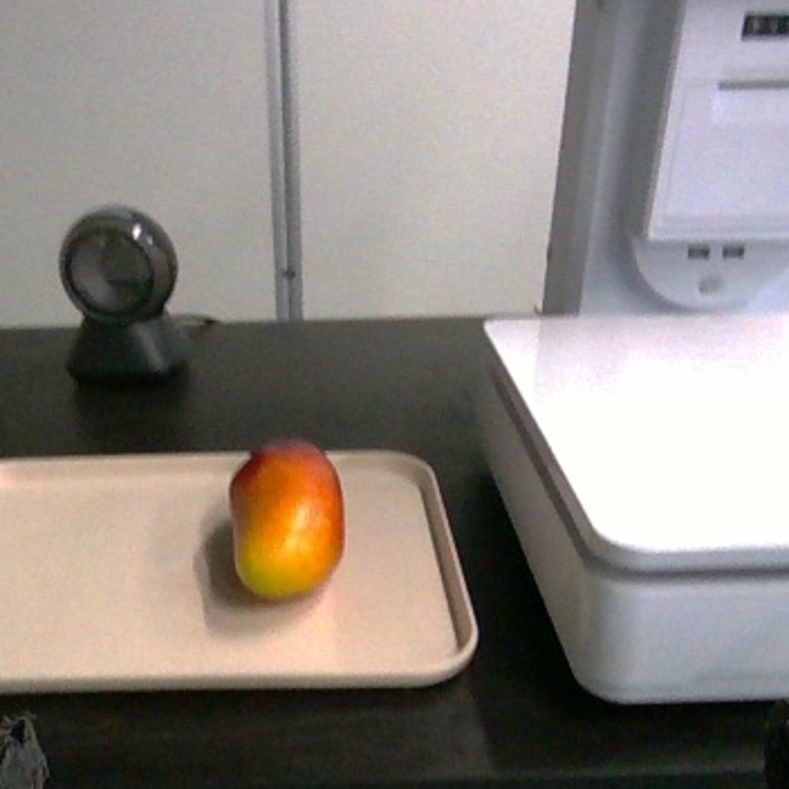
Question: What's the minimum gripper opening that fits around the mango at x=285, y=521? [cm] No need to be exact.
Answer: Roughly 6 cm.

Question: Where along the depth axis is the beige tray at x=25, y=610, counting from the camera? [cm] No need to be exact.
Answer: Depth: 47 cm.

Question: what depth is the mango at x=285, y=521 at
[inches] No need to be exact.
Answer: Around 17 in.

